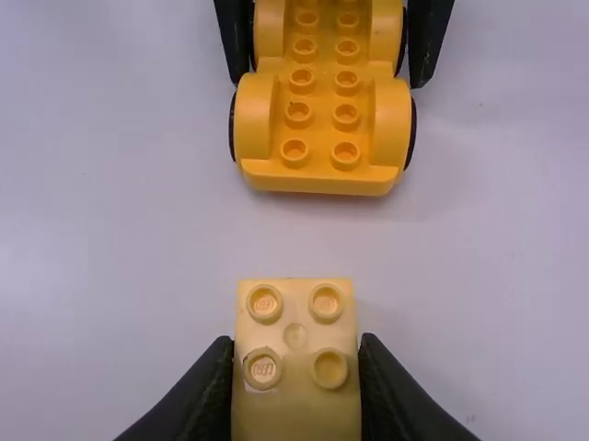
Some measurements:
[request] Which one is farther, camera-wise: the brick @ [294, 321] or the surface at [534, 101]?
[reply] surface at [534, 101]
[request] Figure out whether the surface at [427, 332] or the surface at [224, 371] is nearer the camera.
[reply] surface at [224, 371]
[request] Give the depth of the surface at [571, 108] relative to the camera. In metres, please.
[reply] 0.150
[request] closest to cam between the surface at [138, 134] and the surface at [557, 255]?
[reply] surface at [557, 255]
